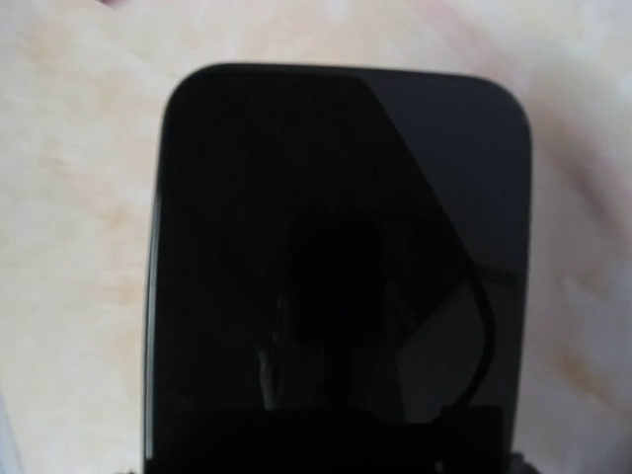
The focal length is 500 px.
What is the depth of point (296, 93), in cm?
9.2
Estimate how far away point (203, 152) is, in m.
0.091
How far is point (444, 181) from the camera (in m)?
0.089
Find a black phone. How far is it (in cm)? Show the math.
Location: (337, 286)
Edge pixels: (149, 266), (525, 278)
Apparent span = sqrt((525 - 149)**2 + (278 - 266)**2) = 376 px
Physical span ~ 6.9 cm
Depth = focal length * physical span / apparent span = 500 * 6.9 / 376 = 9.2 cm
